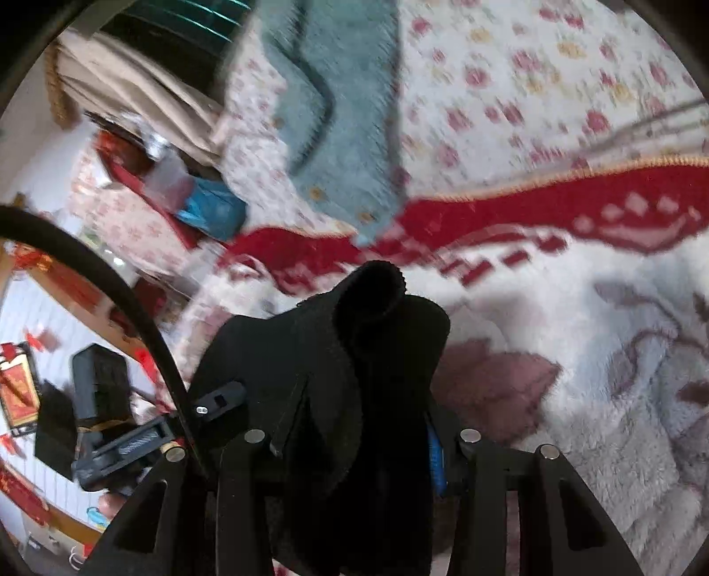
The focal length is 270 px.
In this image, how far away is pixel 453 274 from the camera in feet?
0.698

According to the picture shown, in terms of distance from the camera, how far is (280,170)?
520 millimetres

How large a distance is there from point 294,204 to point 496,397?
0.542 m

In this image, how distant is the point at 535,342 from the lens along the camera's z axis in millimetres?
125

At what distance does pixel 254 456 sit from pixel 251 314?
17.87 inches

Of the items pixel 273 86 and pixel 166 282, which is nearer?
pixel 273 86

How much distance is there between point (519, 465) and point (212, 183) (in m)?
1.193

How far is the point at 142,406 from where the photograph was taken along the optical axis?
1.364 m

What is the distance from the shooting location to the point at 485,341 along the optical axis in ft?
0.492

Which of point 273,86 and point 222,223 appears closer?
point 273,86

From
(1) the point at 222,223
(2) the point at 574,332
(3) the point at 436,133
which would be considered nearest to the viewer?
(2) the point at 574,332

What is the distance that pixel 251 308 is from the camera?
0.491 metres

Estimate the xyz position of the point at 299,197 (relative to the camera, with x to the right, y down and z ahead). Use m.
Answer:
(-0.117, -0.240, 0.515)

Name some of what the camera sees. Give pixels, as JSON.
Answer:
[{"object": "pants", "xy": [368, 337]}]

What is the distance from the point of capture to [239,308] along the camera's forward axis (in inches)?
19.30

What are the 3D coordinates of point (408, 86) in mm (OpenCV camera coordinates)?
(64, -285, 248)

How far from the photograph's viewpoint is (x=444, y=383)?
0.498 ft

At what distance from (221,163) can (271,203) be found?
0.446m
